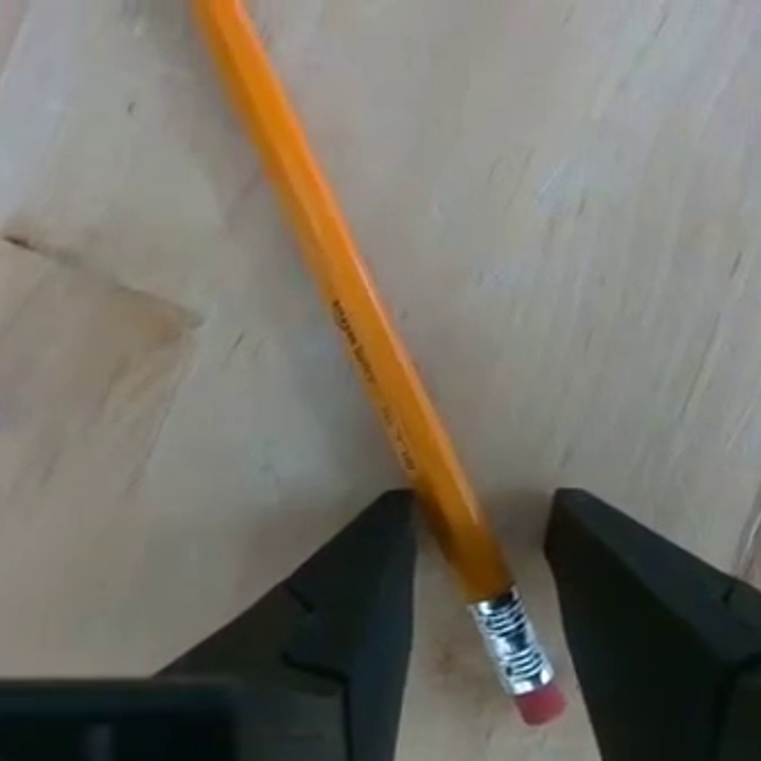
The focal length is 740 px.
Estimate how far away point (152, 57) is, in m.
0.111
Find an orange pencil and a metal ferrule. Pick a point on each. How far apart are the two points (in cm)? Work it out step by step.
Orange pencil: at (256, 89), depth ≈ 10.6 cm
Metal ferrule: at (511, 642), depth ≈ 10.4 cm
Difference across the image ≈ 8.7 cm
Depth difference = 10.6 − 10.4 = 0.2 cm
Distance = √(difference across the image² + depth difference²) = √(8.7² + 0.2²) = 8.7 cm
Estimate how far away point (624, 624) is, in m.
0.081
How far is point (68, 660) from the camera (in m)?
0.108
